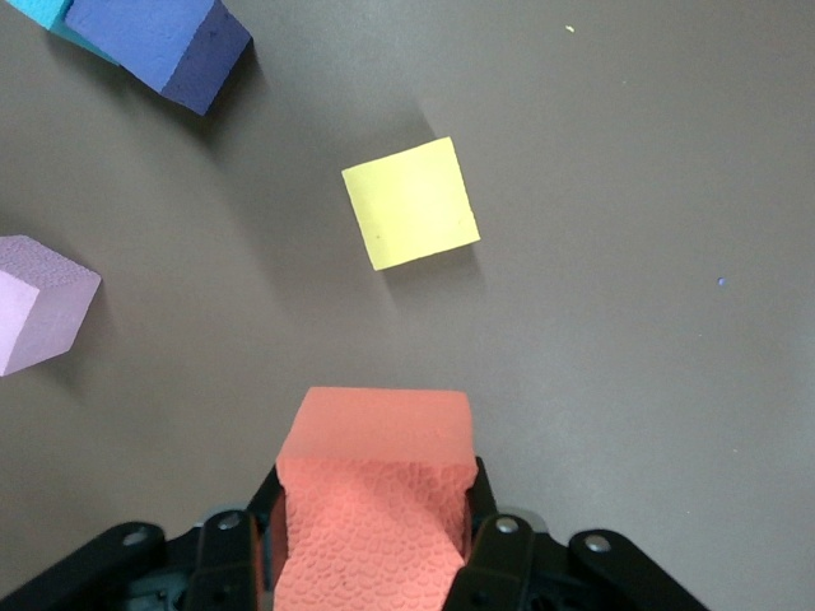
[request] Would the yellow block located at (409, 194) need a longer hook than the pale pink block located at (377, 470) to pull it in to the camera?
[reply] yes
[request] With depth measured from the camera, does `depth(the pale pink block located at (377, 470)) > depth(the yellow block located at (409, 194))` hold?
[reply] no
